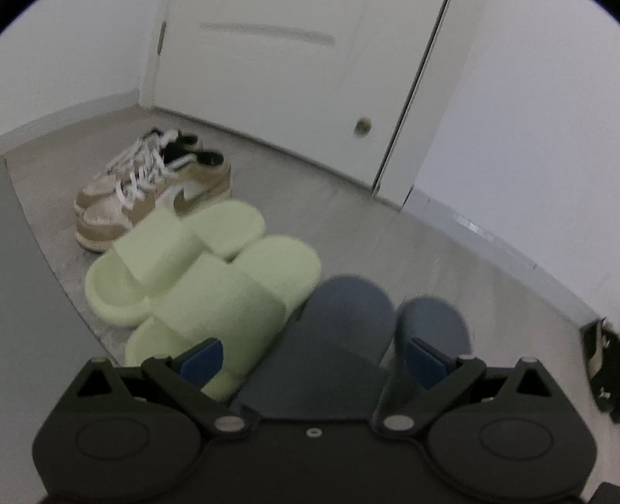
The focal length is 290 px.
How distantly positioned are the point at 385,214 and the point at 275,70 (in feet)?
1.32

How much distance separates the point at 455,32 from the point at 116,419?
0.62m

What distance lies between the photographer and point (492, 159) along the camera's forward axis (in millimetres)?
452

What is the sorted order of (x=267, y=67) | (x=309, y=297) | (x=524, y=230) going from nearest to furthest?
(x=309, y=297), (x=524, y=230), (x=267, y=67)

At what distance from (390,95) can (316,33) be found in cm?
20.7

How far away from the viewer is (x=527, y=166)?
0.42 metres

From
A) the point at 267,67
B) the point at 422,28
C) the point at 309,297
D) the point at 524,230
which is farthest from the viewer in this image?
the point at 267,67

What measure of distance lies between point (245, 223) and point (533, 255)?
0.57 m

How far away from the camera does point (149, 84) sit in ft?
2.28

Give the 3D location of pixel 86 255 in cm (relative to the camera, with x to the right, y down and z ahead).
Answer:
(-28.8, -1.1, 28.2)

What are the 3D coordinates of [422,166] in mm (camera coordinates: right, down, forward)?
(211, -192, 526)

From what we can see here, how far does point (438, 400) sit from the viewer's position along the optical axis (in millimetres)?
65

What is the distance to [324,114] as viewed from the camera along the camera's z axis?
549 millimetres

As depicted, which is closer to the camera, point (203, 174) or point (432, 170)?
point (203, 174)

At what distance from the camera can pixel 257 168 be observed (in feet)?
1.80

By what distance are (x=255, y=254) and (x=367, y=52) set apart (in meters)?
0.45

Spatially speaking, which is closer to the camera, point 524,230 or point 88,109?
point 524,230

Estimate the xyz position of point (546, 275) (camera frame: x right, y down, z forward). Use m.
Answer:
(0.499, 0.025, 0.479)

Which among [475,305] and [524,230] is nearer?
[475,305]

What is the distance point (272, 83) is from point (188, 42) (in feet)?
1.09

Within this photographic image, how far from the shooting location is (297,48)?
492 millimetres

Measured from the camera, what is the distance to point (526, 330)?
1.313 ft

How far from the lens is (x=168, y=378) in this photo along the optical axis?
7.4 cm
